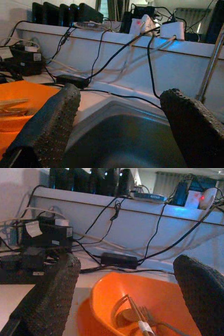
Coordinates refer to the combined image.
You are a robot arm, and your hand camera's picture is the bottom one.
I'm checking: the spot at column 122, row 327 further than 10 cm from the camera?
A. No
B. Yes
B
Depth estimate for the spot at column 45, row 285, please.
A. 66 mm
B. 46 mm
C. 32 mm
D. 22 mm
A
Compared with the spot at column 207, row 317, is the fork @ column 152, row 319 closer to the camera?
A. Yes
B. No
B
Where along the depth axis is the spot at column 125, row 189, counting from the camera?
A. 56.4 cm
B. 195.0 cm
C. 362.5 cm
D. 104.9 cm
A
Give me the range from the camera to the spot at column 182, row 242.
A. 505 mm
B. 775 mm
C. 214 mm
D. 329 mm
A
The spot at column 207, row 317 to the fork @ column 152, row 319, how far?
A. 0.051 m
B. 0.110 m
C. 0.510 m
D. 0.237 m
D
